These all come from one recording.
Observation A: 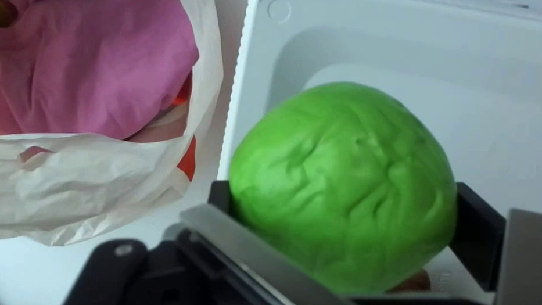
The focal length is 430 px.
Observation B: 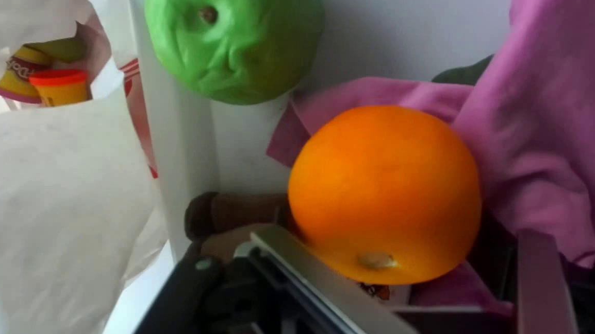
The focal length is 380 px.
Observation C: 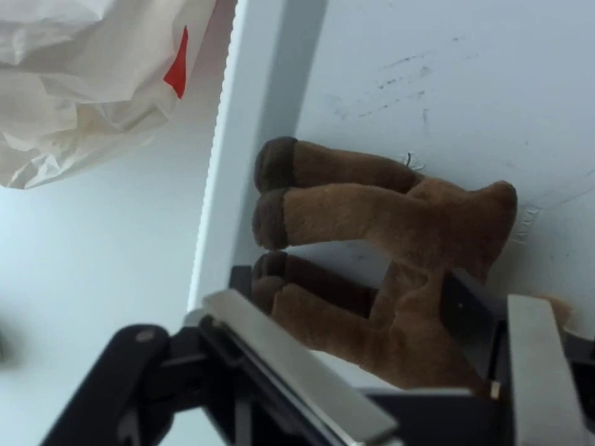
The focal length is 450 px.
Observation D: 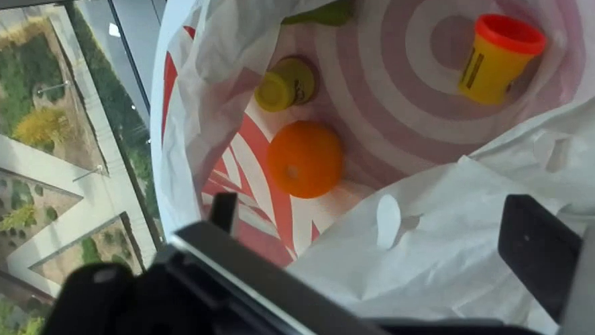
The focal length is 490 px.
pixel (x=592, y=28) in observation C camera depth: 20.2 cm.
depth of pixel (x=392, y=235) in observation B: 12.2 cm.
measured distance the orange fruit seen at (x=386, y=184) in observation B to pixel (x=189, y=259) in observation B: 6.4 cm.
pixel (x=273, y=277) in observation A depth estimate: 8.9 cm.
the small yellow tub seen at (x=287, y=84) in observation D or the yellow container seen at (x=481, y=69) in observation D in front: The yellow container.
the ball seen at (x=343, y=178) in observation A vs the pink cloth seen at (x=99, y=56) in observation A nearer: The ball.
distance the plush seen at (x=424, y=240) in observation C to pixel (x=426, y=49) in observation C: 9.1 cm.
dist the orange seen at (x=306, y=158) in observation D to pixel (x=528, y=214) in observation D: 32.7 cm.
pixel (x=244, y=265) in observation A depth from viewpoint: 9.3 cm.
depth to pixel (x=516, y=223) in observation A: 12.0 cm.
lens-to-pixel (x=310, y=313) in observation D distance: 8.7 cm.
